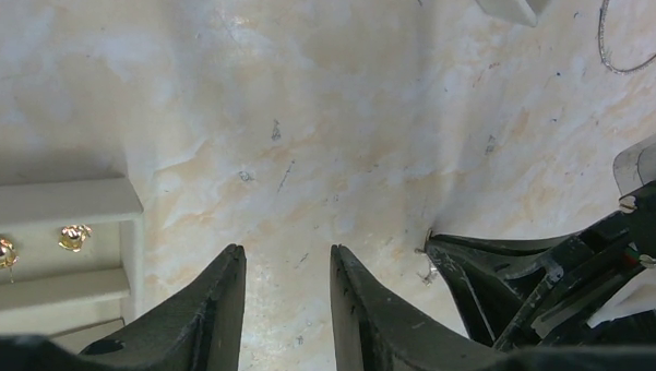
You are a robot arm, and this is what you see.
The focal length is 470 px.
From the lens, the spot at pixel (22,116) is about 15.7 centimeters away.
Of the spot at pixel (130,100) and the spot at pixel (607,140), the shallower in depth is the spot at pixel (130,100).
The distance from the camera to the spot at pixel (60,109) comes out to 16.3 centimeters.
The spot at pixel (134,175) sits 18.9 centimeters from the camera.
As the crow flies, the spot at pixel (607,140) to the spot at pixel (87,47) is 37.1 centimeters.
The spot at pixel (87,47) appears at a camera distance of 15.9 centimeters.
The depth at the spot at pixel (140,95) is 17.6 centimeters.
